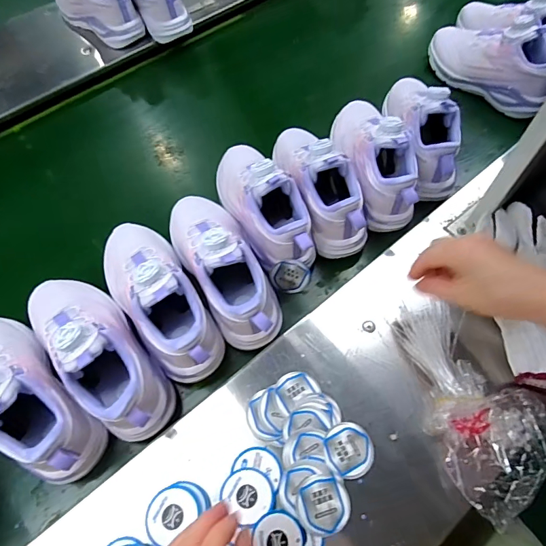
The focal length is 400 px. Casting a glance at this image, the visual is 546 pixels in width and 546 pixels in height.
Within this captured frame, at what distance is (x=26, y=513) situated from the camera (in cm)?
40.1

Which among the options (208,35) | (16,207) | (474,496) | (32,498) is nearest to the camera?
(474,496)

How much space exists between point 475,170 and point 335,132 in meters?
0.210

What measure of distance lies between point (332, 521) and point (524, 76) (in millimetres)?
653

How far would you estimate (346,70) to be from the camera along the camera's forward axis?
726mm

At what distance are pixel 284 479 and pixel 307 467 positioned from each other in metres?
0.024

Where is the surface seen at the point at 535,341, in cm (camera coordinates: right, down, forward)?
(26.0, 6.8, 39.4)

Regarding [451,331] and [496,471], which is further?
[451,331]

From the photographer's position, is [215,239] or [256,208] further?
[256,208]

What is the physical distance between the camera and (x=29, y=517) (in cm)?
40.0

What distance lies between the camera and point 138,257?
18.19 inches

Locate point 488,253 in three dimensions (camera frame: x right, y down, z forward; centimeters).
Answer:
(18.2, -1.6, 33.5)

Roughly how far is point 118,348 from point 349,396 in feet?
0.788

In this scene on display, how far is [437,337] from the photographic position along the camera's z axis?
437 millimetres

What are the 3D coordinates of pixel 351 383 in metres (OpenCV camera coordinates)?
(0.083, 0.117, 0.422)

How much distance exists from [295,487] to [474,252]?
10.57 inches

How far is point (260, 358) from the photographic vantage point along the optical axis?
0.446 metres

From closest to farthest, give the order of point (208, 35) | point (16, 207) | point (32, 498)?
1. point (32, 498)
2. point (16, 207)
3. point (208, 35)

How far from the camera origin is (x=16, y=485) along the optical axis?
0.409m

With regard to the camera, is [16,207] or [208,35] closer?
[16,207]

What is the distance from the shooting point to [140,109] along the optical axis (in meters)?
0.684

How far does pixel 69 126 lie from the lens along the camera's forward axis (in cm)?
65.5

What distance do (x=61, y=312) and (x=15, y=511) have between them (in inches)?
8.00
